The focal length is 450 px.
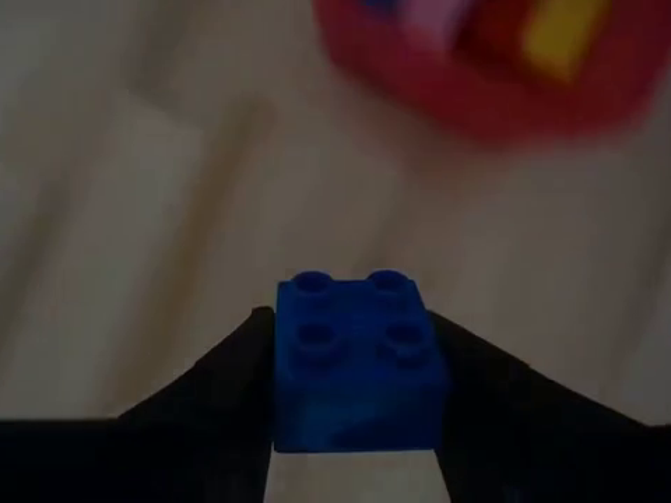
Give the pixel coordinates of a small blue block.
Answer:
(355,361)

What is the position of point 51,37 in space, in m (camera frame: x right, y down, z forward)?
(-0.130, -0.098, 0.199)

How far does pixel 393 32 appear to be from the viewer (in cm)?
15.8

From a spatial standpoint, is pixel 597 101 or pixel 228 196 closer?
pixel 597 101

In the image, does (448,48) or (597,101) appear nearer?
(597,101)

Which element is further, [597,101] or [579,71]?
[579,71]

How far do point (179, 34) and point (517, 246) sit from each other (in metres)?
0.187

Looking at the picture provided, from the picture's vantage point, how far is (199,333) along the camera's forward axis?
20.5 cm

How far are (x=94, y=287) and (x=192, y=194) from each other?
62mm

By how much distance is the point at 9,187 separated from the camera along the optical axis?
0.646 feet

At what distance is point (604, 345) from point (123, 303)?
229mm

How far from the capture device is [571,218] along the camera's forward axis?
8.76 inches

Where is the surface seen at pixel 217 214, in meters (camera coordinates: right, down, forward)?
(-0.055, -0.017, 0.206)

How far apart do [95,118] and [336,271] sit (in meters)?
0.131

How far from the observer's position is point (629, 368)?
0.740 ft

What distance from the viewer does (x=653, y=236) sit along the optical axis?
0.227m

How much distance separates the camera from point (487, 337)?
218 millimetres

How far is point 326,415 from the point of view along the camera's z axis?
82 millimetres
